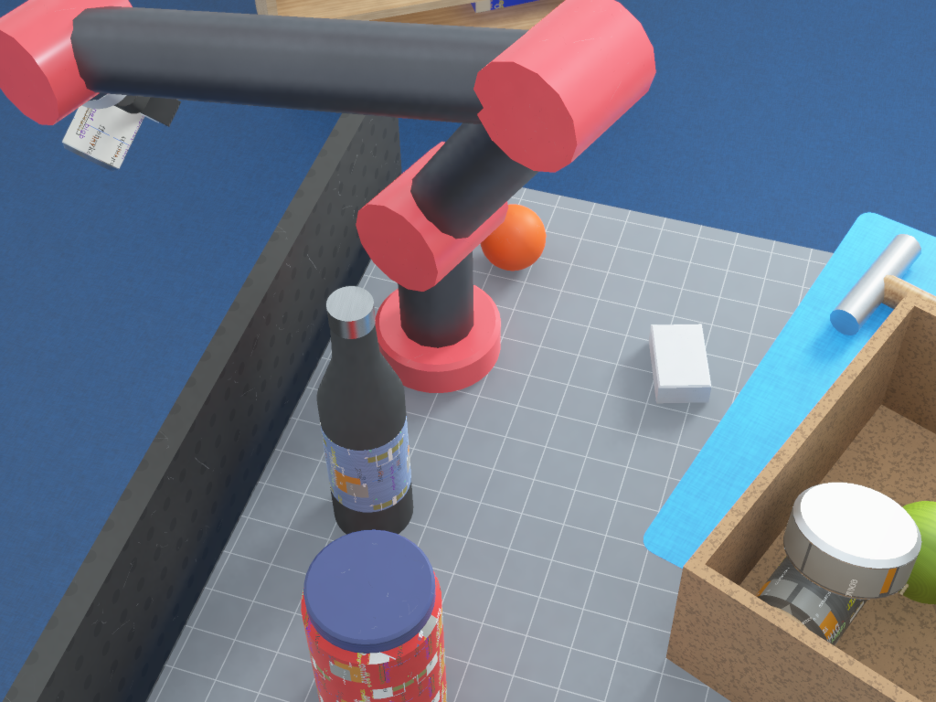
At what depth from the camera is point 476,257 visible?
124.8 centimetres

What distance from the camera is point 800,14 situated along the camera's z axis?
9.404 feet

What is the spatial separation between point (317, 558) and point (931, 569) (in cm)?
41.8

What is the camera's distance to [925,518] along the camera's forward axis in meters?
0.98

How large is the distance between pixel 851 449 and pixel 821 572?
20.5 centimetres

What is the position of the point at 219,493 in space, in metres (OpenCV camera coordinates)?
(-0.189, 0.108, 1.086)

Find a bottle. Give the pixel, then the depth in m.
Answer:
(363, 422), 0.952 m

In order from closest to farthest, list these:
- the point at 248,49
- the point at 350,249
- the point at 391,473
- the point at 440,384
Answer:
the point at 248,49 → the point at 391,473 → the point at 440,384 → the point at 350,249

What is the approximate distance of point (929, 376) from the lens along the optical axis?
1078 mm

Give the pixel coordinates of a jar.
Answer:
(375,621)

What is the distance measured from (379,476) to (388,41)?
301 millimetres

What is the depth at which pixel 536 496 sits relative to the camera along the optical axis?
42.67 inches

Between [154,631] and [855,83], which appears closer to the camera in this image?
[154,631]

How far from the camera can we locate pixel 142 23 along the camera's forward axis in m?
0.96

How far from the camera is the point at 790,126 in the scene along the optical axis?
264.8 cm

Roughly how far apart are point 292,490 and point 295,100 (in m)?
0.32

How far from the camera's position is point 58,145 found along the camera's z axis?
8.671ft

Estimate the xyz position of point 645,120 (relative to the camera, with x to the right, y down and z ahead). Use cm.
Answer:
(33.2, -43.1, 266.5)

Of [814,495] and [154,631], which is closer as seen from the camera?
[814,495]
